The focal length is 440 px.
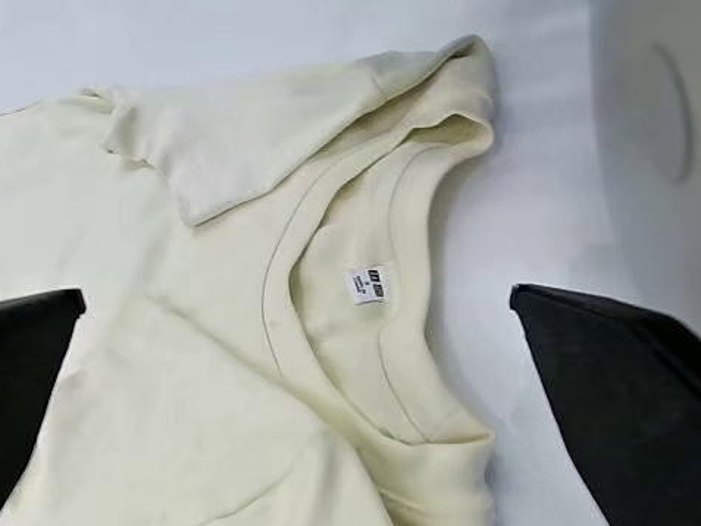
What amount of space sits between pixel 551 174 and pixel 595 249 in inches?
1.59

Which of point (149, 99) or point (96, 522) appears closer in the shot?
point (96, 522)

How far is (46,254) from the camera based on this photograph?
296 millimetres

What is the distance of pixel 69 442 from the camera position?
0.720 feet

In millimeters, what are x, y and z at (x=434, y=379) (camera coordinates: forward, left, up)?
(174, -33, -46)

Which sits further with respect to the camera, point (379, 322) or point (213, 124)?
point (213, 124)

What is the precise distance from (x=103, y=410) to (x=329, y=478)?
0.133 meters

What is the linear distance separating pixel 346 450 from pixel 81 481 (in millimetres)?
138

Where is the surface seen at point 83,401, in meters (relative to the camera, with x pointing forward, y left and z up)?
(0.230, 0.144, -0.075)

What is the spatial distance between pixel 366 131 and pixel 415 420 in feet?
0.509

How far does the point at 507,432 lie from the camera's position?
0.529 ft

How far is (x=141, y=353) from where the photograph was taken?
234mm

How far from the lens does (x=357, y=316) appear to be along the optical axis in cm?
19.9

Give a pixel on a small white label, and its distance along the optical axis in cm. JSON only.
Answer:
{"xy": [368, 282], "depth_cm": 20.5}

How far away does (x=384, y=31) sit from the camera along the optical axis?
0.282 m

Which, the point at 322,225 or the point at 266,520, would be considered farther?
the point at 322,225

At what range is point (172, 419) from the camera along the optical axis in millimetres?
208

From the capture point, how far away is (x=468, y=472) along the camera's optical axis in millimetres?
155
